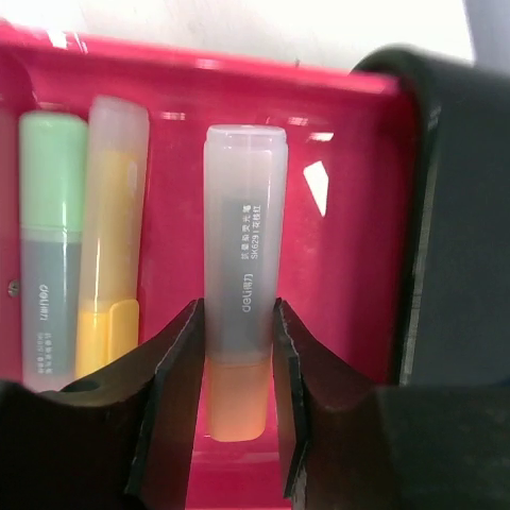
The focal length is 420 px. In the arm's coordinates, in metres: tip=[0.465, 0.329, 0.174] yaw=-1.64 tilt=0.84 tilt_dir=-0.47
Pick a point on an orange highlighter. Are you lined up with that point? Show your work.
Orange highlighter: at (242, 244)
Going straight down, the gripper lands at: (239, 307)
Offset right in the picture ≈ -0.007 m
Offset up in the picture ≈ 0.025 m
Picture right, in the arm's axes = (cos(yaw), sin(yaw)) = (cos(-1.64), sin(-1.64)) = (-0.069, -0.998)
Picture up, in the arm's axes = (-sin(yaw), cos(yaw)) = (0.998, -0.069)
Move = offset right × picture right + offset up × picture up = -0.007 × (-0.069, -0.998) + 0.025 × (0.998, -0.069) = (0.025, 0.005) m
New position = tip + move = (0.465, 0.329) + (0.025, 0.005) = (0.490, 0.334) m
Length of the move = √(0.025² + 0.005²) = 0.025 m
Lined up (within 0.02 m)? 0.025 ≥ 0.02, so no
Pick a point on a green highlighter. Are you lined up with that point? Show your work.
Green highlighter: at (53, 233)
Going straight down, the gripper lands at: (239, 307)
Offset right in the picture ≈ -0.061 m
Offset up in the picture ≈ 0.026 m
Picture right, in the arm's axes = (cos(yaw), sin(yaw)) = (cos(-1.64), sin(-1.64)) = (-0.069, -0.998)
Picture up, in the arm's axes = (-sin(yaw), cos(yaw)) = (0.998, -0.069)
Move = offset right × picture right + offset up × picture up = -0.061 × (-0.069, -0.998) + 0.026 × (0.998, -0.069) = (0.030, 0.059) m
New position = tip + move = (0.465, 0.329) + (0.030, 0.059) = (0.495, 0.388) m
Length of the move = √(0.030² + 0.059²) = 0.066 m
Lined up (within 0.02 m)? 0.066 ≥ 0.02, so no
